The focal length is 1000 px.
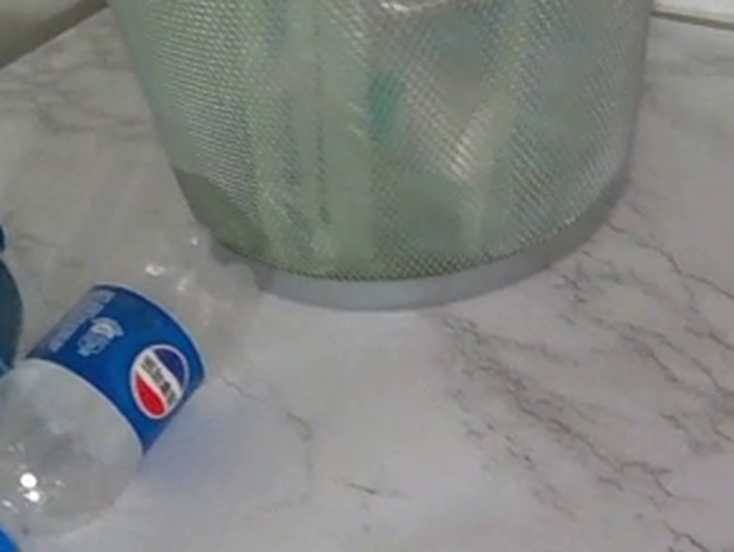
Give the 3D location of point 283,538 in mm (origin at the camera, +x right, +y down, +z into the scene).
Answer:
(-29, 91, 337)

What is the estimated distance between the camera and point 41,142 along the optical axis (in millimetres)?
585

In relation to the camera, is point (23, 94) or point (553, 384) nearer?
point (553, 384)

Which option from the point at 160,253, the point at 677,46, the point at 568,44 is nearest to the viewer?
the point at 568,44

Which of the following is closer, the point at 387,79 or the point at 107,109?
the point at 387,79

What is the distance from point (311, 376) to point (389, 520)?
0.080 metres

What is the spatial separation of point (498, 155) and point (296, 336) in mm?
112

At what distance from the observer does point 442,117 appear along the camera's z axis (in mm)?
363

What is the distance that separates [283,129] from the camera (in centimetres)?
37.3

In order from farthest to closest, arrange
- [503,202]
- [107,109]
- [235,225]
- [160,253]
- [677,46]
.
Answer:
[107,109]
[677,46]
[160,253]
[235,225]
[503,202]

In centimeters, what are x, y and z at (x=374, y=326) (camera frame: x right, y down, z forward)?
(0.2, 2.1, 41.6)

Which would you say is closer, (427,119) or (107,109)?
(427,119)

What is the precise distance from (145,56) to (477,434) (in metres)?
0.195

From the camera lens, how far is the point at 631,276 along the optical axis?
41.9cm

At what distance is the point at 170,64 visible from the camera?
1.239 ft

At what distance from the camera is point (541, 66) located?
366 mm

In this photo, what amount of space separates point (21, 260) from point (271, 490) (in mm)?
214

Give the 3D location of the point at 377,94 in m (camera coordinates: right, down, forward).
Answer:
(0.003, -0.063, 0.354)

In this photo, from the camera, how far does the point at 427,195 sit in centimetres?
38.5

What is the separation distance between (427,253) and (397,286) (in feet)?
0.067

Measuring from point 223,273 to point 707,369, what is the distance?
211 mm

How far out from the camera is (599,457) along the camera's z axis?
347 mm

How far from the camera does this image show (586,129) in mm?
403
